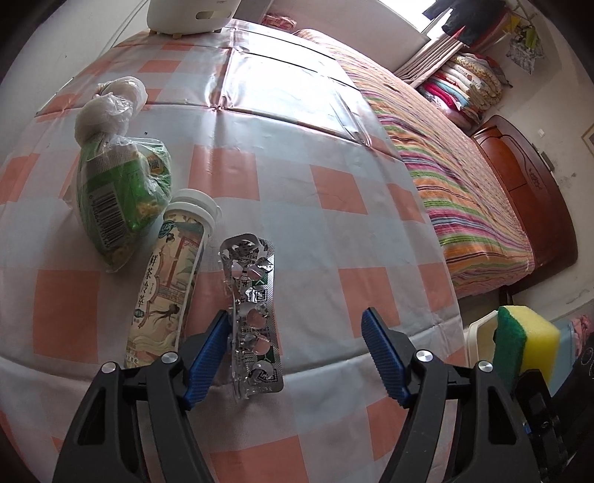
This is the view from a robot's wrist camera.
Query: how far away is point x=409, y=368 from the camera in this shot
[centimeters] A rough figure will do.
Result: 7 centimeters
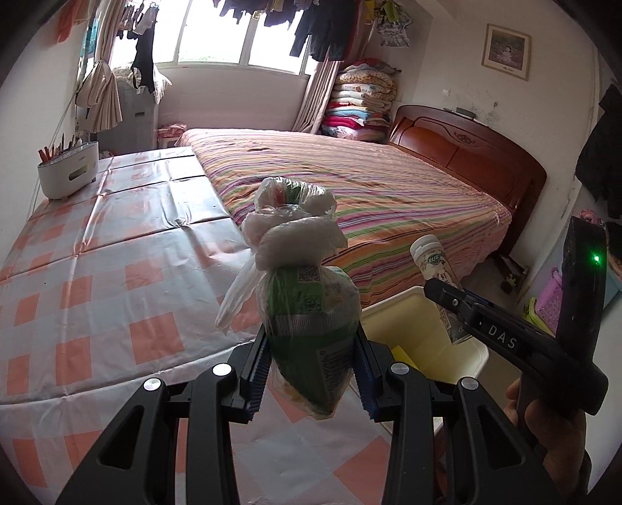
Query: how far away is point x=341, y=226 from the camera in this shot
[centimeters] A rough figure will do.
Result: 46 centimeters
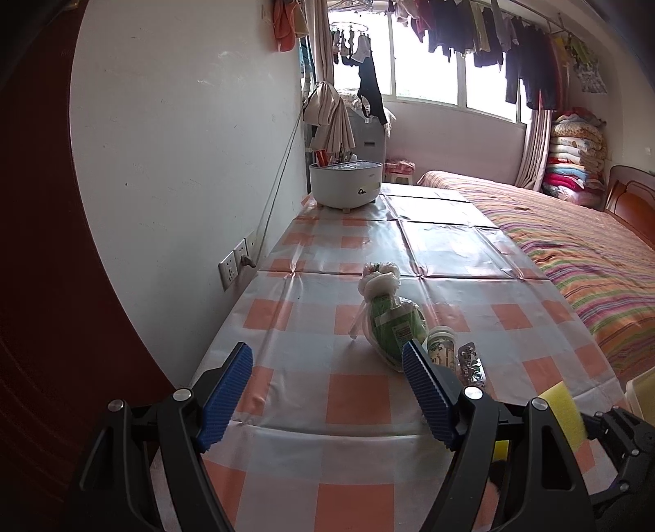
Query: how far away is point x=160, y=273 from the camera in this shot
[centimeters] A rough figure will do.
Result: 42 centimeters
